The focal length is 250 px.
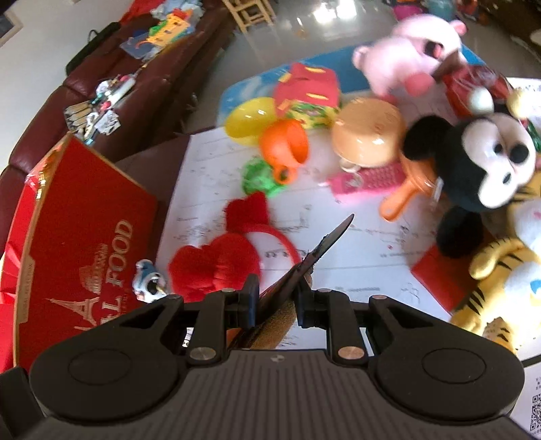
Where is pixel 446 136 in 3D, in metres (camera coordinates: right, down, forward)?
(0.150, -0.073, 0.179)

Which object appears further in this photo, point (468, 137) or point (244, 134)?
point (244, 134)

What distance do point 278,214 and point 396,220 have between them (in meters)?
0.148

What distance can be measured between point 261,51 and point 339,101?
5.888ft

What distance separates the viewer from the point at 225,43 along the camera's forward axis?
1.855m

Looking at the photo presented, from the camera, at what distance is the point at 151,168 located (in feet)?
1.884

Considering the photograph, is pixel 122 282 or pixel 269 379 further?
pixel 122 282

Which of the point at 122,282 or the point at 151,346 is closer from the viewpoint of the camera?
the point at 151,346

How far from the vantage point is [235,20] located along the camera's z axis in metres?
1.899

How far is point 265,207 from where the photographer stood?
1.066 ft

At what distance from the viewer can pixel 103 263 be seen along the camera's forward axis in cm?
33.3

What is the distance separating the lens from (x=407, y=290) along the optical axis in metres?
0.226

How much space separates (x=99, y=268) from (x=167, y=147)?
1.258 feet

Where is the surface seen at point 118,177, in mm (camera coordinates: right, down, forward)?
(-280, -72, 378)

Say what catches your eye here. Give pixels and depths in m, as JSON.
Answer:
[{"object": "counter", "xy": [355, 250], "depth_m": 0.268}, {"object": "red box", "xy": [78, 236], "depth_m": 0.293}]

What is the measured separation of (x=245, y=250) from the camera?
284 mm

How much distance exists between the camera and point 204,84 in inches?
66.12

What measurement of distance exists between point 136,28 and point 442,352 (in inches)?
102.86
